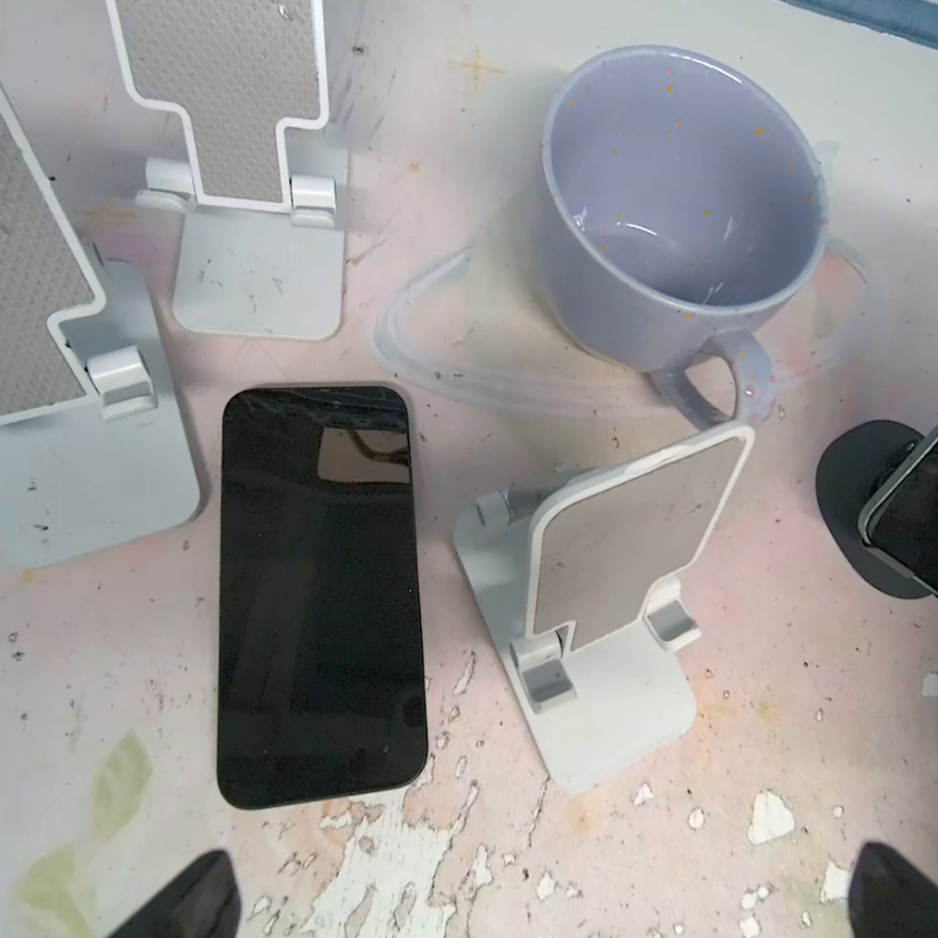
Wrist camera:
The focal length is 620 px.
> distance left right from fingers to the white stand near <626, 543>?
1.0 in to the right, more or less.
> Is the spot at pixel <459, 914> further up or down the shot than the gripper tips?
In the shot, the spot at pixel <459, 914> appears further down.
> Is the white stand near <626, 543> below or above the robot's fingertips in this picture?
In the picture, the white stand near <626, 543> is above the robot's fingertips.
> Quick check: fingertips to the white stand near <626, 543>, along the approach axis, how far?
3.5 in ahead.
